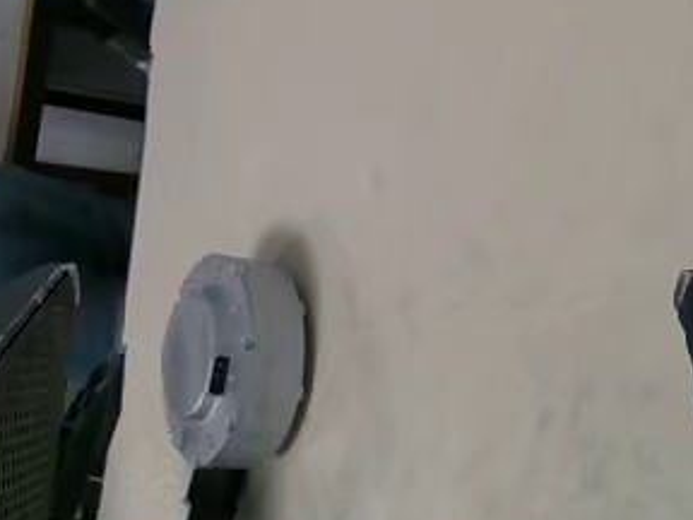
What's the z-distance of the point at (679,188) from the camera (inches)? Its depth is about 8.3 inches.
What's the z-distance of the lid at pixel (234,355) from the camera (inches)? Its depth is about 14.7 inches.
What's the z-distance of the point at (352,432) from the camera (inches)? Its depth is about 13.2 inches.
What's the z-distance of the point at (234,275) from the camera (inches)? Its depth is about 15.2 inches.
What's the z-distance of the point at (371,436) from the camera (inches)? Its depth is about 12.7 inches.
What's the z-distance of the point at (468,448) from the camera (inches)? Its depth is about 10.8 inches.
